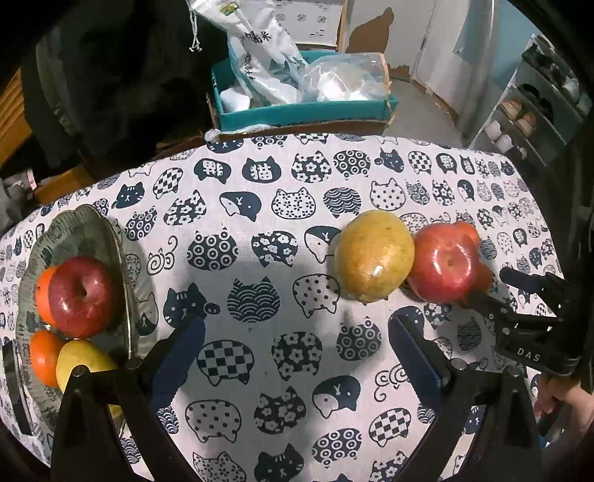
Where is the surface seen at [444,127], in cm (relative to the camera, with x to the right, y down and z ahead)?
(88.8, -73.3, 100.1)

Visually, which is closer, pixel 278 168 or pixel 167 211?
pixel 167 211

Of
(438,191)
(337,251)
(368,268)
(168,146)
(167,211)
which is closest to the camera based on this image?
(368,268)

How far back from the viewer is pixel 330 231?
0.208 meters

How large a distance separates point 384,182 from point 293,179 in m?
0.101

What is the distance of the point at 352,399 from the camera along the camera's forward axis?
0.490 ft

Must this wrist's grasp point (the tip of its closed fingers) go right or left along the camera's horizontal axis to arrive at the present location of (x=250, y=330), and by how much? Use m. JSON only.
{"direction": "left", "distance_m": 0.033}

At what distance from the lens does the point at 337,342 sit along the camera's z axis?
0.170m

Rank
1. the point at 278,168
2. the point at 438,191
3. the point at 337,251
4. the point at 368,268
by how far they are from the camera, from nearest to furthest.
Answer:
1. the point at 368,268
2. the point at 337,251
3. the point at 278,168
4. the point at 438,191

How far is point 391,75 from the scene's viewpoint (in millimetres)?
1203

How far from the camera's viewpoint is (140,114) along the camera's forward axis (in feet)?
1.200

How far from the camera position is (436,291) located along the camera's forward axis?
0.510 feet

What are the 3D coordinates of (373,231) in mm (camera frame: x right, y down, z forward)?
(52, -13, 147)

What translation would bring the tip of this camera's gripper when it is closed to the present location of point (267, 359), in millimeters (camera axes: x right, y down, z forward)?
(-20, 45, 21)

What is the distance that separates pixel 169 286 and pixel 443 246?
220mm

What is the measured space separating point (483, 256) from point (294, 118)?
1.172ft

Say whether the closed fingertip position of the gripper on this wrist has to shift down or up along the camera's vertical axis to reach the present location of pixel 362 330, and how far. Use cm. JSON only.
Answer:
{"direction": "down", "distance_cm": 3.3}

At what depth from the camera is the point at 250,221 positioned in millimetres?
197

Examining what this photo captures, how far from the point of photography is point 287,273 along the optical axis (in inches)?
7.25

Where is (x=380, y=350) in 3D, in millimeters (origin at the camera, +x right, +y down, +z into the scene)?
(72, 86, 171)

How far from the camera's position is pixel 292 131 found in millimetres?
362

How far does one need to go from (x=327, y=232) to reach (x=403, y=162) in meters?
0.144

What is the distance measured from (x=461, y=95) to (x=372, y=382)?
175.7 cm

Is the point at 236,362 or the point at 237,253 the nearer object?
the point at 236,362

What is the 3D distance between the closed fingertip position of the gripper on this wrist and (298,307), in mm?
44

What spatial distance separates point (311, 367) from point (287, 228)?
0.119m

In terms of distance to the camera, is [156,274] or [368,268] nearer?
[368,268]
